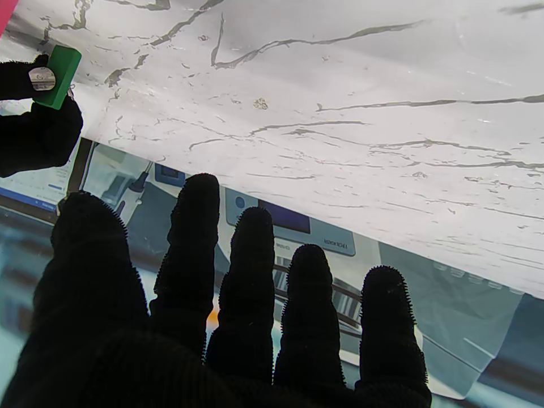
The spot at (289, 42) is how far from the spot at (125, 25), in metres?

Around 0.092 metres.

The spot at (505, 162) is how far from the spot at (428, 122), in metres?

Around 0.048 metres.

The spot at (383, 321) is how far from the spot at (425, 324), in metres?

Around 0.663 metres.

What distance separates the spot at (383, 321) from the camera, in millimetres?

The spot at (383, 321) sits about 120 millimetres away.

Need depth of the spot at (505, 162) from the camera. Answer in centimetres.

About 16.4 centimetres from the camera.

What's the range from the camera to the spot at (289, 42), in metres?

I'd say 0.130 metres.

